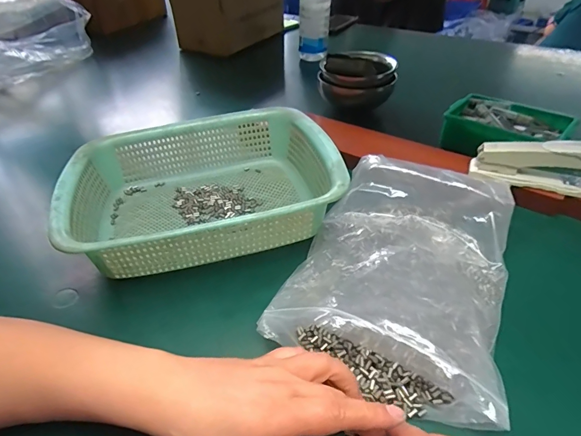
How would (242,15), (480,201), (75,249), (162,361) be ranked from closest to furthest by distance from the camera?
(162,361) < (75,249) < (480,201) < (242,15)

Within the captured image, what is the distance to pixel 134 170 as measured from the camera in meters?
0.496

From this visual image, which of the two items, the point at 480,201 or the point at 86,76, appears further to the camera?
the point at 86,76

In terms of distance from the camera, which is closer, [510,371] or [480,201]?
[510,371]

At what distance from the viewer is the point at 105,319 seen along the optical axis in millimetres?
355

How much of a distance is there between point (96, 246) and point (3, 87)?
2.652 ft

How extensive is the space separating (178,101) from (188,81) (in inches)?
2.89

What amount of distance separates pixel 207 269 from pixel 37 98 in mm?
829

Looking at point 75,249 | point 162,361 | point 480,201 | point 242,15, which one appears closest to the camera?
point 162,361

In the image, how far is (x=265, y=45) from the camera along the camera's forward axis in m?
1.062

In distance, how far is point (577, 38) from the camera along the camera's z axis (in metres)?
1.972

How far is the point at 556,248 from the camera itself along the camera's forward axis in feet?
1.470

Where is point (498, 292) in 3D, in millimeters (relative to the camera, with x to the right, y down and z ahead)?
(194, 70, 372)

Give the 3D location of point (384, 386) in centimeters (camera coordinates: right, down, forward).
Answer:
(7.1, 12.9, 29.5)

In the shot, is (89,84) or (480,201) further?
(89,84)

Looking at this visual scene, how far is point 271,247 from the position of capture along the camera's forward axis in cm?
40.4

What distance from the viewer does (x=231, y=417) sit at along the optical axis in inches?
8.93

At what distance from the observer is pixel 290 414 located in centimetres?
22.8

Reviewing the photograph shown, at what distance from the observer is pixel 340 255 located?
0.391 metres

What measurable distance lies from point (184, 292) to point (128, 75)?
0.905m

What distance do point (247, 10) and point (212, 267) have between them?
2.688 ft

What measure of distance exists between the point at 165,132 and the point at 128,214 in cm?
12.3

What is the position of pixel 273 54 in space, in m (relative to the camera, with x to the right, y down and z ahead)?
(-0.053, -0.479, 1.099)
